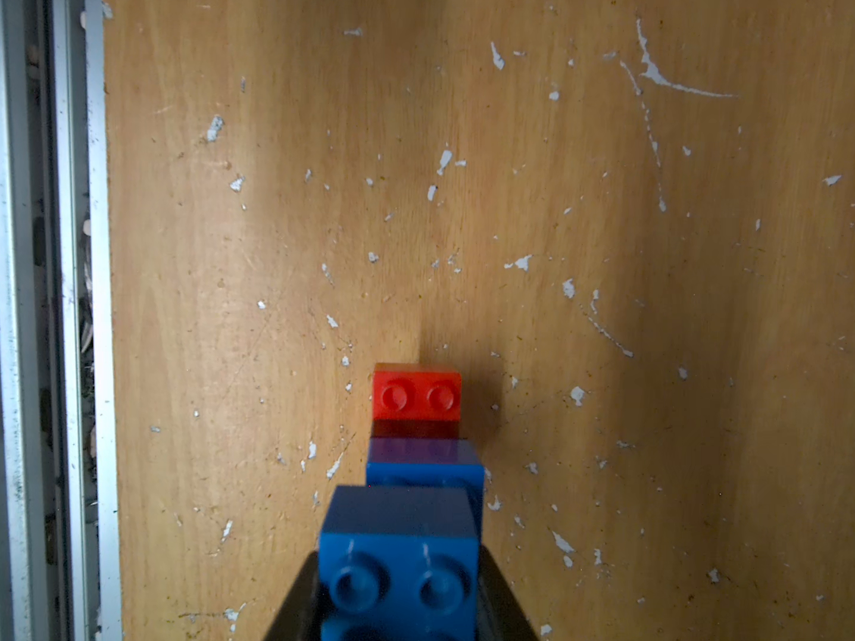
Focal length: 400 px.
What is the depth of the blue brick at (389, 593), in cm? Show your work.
Actual span ≈ 2.6 cm
Opposite edges: (329, 593), (475, 594)
Span in the image = √((475 - 329)² + (594 - 593)²) = 146 px
Depth = focal length · actual span / span in the image = 400 · 2.6 / 146 = 7.1 cm
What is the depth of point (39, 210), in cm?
21.2
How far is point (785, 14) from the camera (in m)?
0.18
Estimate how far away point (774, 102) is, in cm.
18.5
